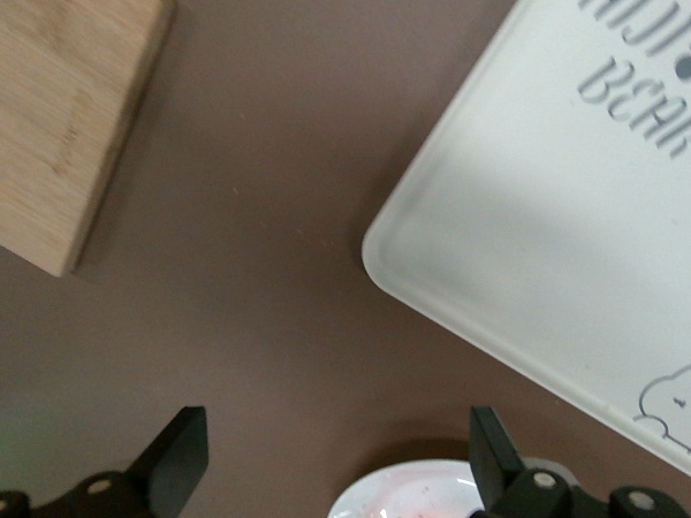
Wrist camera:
1. How much space is there between your fingertips and the wooden cutting board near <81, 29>? Answer in a sentence.
It's 11.6 inches.
2. How do I reposition the tool tip sideways and up or down so it's aimed at the plate near <418, 488>? Answer in a sentence.
Shift 2.3 inches to the right and 7.3 inches down.
3. 20 inches forward along the gripper axis — would that still leave it short of the plate near <418, 488>?
No
